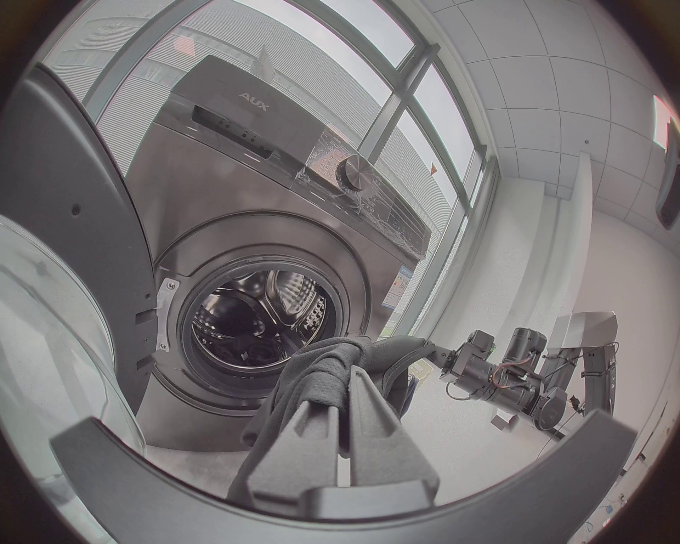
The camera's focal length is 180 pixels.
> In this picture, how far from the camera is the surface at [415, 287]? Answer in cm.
Close to 204.6 cm.
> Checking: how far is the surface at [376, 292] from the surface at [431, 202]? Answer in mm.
About 1705 mm apart.
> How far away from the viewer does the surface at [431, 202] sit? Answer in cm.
Depth: 168.9 cm.
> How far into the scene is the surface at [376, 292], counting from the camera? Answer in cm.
Somewhere near 41.5 cm.
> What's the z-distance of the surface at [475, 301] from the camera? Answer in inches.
Estimated at 77.4 in.
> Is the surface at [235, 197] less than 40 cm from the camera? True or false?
True.
